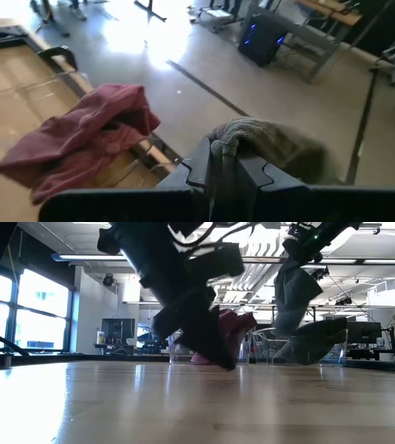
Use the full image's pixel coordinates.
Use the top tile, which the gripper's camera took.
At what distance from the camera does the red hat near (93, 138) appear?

Approximately 25.0 cm.

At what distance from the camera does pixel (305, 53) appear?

Approximately 252.3 cm.

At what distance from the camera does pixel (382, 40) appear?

Approximately 308.8 cm.

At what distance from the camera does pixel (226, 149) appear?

Approximately 8.7 cm.

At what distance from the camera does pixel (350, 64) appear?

Approximately 327.2 cm.

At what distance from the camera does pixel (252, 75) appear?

Approximately 238.4 cm.

